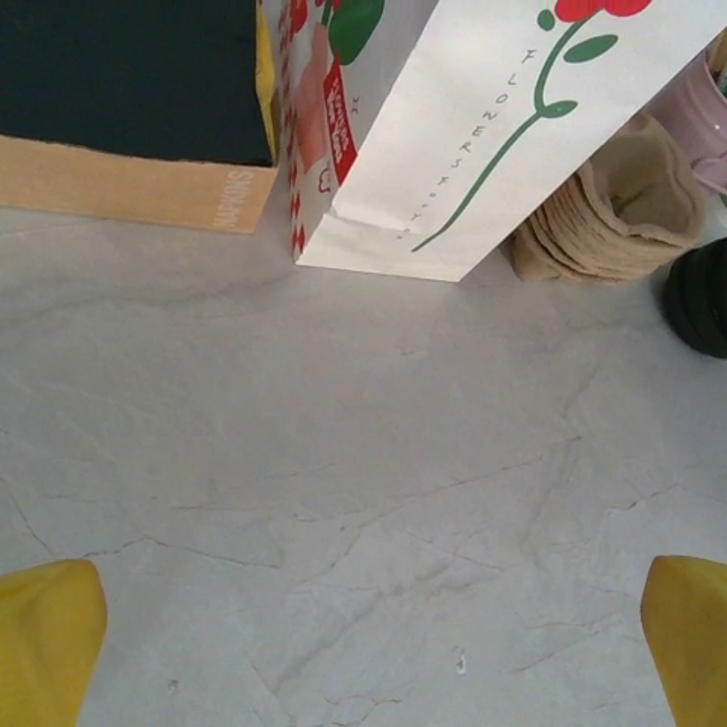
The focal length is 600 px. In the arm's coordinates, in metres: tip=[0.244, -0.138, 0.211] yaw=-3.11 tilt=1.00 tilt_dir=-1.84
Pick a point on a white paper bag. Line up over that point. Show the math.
White paper bag: at (438, 114)
Where the gripper would land: (180, 642)
Gap right in the image ~ 0.058 m
Gap up in the image ~ 0.195 m
Image right, in the arm's axes = (cos(yaw), sin(yaw)) = (cos(-3.11), sin(-3.11)) = (-1.000, -0.032)
Image up, in the arm's axes = (-sin(yaw), cos(yaw)) = (0.032, -1.000)
Move = gap right * image right + gap up * image up = 0.058 * (-1.000, -0.032) + 0.195 * (0.032, -1.000) = (-0.052, -0.197) m
Goal = tip + move = (0.244, -0.138) + (-0.052, -0.197) = (0.192, -0.335) m
Length of the move = sqrt((-0.052)**2 + (-0.197)**2) = 0.204 m
Lined up already (within 0.02 m)? 0.204 >= 0.02, so no
